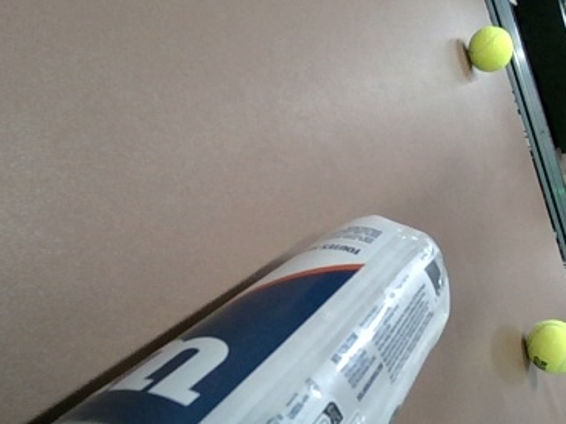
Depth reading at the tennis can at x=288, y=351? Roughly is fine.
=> roughly 17 cm
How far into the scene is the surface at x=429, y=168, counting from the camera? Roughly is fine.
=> roughly 56 cm
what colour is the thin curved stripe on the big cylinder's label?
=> the stripe is orange-red.
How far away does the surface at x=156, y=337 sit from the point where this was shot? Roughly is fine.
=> roughly 21 cm
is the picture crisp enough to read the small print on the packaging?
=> no, the image is too soft and low-res to make out most of the small print.
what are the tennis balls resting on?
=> they're sitting on a flat brownish surface.
